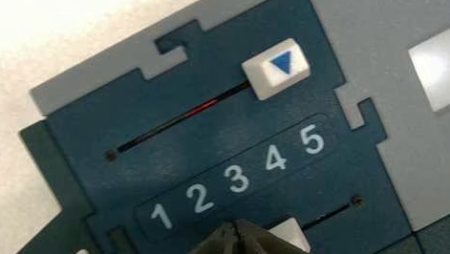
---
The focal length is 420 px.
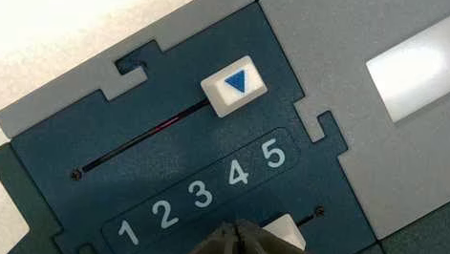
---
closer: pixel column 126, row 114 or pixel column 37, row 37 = pixel column 126, row 114
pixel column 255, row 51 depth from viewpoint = 15 centimeters
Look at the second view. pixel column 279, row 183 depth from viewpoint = 15 centimeters
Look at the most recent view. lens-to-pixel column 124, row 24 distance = 23 centimeters
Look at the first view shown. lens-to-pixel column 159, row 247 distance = 14 centimeters
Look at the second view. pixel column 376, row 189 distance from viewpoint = 15 centimeters
